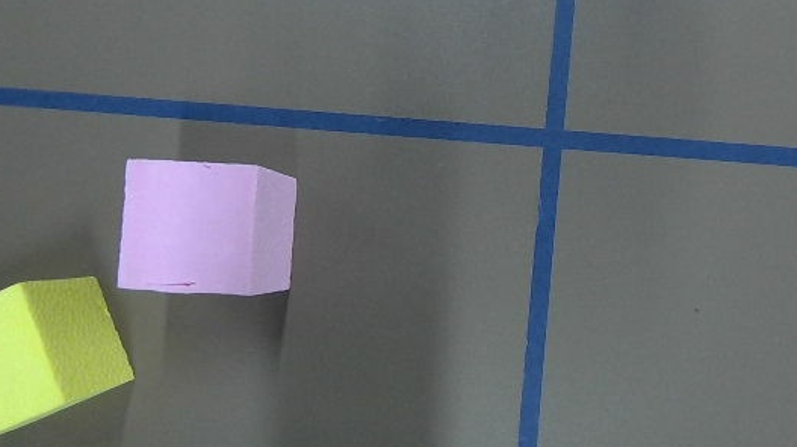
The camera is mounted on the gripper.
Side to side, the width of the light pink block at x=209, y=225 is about 8.1 centimeters.
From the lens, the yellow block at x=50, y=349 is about 32.5 centimeters away.
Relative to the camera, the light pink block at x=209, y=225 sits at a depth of 31.9 centimeters.
